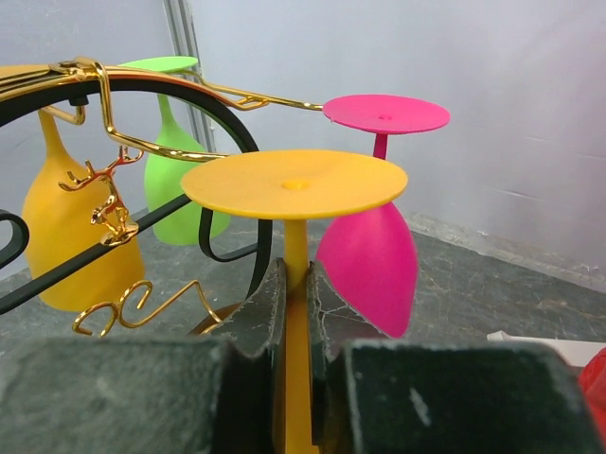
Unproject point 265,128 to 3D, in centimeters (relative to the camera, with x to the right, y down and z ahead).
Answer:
(-6.8, -18.2, 67.3)

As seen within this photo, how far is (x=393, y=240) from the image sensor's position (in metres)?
0.244

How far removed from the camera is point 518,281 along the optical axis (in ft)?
1.480

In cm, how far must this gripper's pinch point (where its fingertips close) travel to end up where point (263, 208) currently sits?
5.0

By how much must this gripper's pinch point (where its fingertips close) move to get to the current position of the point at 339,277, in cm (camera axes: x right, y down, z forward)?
(2.6, 1.6, 9.8)

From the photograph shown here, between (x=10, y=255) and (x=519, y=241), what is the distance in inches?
19.88

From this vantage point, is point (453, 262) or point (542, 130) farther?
point (453, 262)

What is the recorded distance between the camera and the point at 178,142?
35.6cm

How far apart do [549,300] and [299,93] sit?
1.460 feet

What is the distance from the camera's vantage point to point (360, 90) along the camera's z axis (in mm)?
512

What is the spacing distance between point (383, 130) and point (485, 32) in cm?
28.9

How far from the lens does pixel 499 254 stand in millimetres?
485

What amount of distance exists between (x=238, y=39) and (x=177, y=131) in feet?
1.140

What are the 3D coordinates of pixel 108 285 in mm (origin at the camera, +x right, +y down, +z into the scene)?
(-137, 40, 259)

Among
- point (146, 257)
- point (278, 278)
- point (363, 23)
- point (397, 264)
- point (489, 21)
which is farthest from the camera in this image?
point (146, 257)

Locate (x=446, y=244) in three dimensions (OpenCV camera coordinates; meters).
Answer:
(0.203, 0.023, 0.521)

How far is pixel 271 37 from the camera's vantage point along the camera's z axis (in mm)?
571

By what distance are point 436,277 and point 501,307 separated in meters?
0.080

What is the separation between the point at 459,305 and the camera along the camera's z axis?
42.4 cm

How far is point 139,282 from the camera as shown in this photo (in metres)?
0.275

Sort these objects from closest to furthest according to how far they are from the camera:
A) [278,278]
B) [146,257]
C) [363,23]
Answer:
[278,278]
[363,23]
[146,257]

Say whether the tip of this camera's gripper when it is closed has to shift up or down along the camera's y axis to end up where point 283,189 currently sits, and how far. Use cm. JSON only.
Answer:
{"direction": "up", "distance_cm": 2.9}

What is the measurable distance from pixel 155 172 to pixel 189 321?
17.5cm

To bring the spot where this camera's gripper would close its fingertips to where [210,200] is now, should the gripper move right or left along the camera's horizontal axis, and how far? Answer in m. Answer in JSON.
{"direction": "left", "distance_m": 0.025}

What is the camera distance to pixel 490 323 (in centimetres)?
40.0

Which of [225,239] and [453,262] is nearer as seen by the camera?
[453,262]

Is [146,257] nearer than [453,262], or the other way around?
[453,262]
